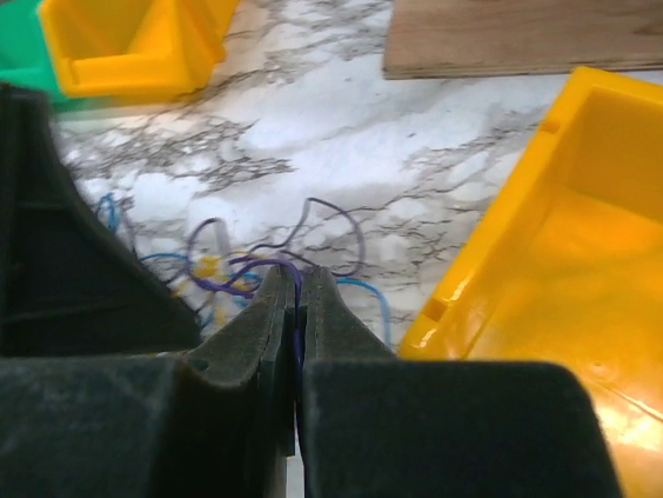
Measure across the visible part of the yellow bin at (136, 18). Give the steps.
True size ~ 14.6 cm
Edge pixels: (40, 15), (232, 15)
Size in pixels = 232 - 40 = 192 px
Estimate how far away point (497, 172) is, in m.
0.266
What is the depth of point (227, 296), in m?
0.276
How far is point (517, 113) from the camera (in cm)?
28.1
